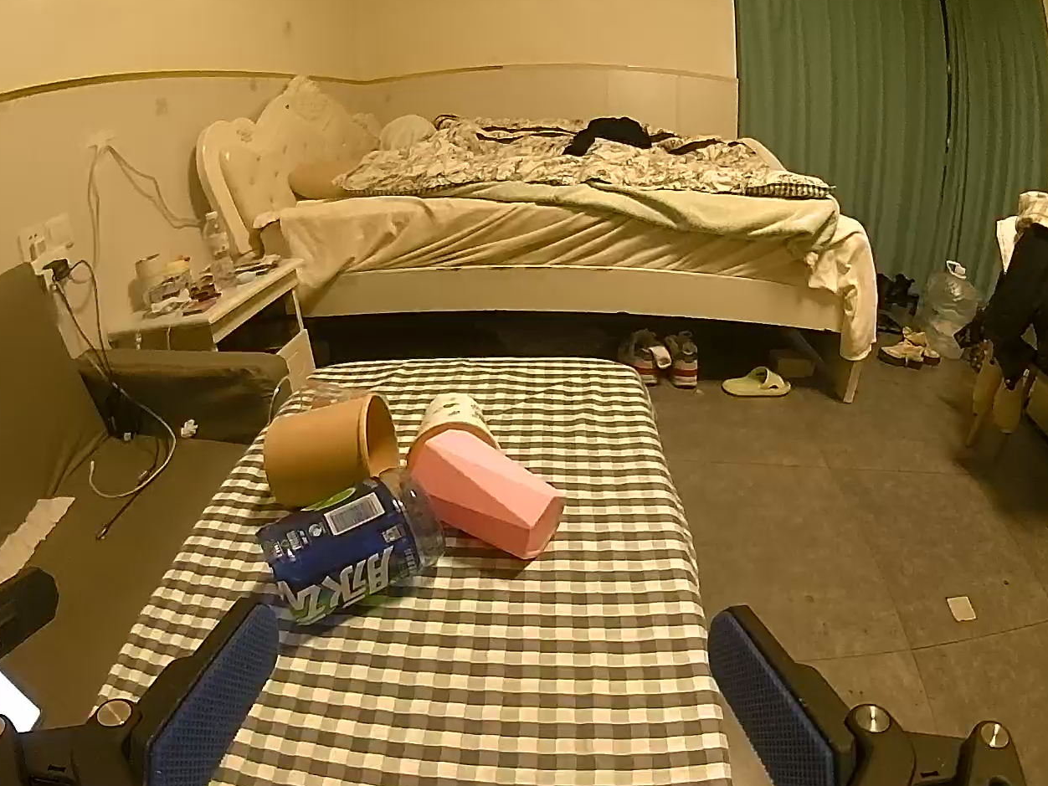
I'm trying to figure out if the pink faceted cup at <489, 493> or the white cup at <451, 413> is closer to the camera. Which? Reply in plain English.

The pink faceted cup is in front.

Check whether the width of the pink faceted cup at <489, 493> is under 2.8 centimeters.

No.

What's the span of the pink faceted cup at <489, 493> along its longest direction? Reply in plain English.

Maybe 10.7 centimeters.

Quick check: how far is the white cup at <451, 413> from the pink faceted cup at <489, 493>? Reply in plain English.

roughly 8.8 centimeters

